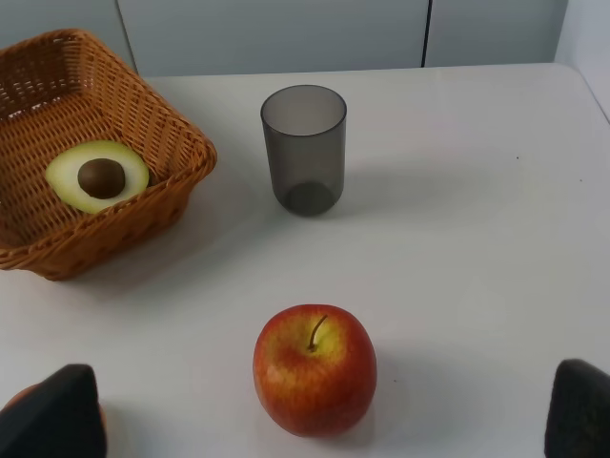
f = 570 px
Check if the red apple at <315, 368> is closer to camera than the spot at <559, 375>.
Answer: no
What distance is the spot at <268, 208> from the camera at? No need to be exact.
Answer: 525mm
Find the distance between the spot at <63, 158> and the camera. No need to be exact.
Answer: 494mm
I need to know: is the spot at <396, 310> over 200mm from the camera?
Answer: yes
